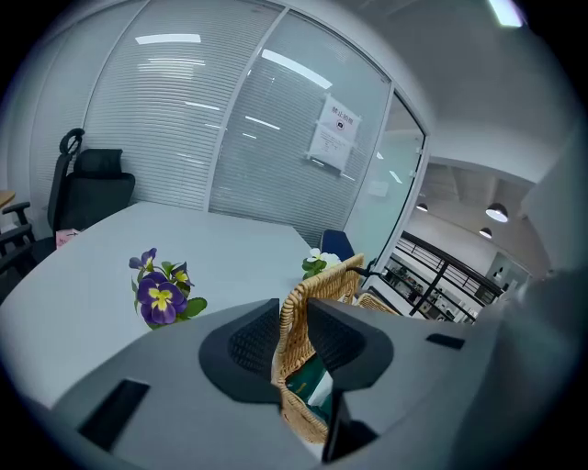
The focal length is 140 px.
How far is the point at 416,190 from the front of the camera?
1397 mm

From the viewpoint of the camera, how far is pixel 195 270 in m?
0.328

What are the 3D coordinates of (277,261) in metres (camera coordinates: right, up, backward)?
(-0.060, -0.111, -0.514)

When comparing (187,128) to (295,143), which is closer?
(187,128)

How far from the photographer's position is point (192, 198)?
2.261ft

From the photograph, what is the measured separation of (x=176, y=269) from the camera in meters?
0.157

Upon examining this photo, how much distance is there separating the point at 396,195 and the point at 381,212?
0.304 m

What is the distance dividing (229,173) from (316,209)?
0.648m

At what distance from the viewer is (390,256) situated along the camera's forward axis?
185.1 cm

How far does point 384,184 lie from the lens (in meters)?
1.566

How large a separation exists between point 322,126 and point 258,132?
1.376ft

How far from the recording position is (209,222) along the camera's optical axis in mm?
624

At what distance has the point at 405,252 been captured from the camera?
173.0cm

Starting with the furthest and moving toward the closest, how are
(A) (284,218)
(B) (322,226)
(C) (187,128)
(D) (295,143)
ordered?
(B) (322,226) → (A) (284,218) → (D) (295,143) → (C) (187,128)

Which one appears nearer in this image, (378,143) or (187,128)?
(187,128)

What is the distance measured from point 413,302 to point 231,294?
2.223 meters

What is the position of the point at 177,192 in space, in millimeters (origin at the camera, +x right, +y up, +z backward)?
(-657, 226, -642)

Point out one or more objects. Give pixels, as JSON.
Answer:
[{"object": "wicker lid", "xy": [322, 285]}]
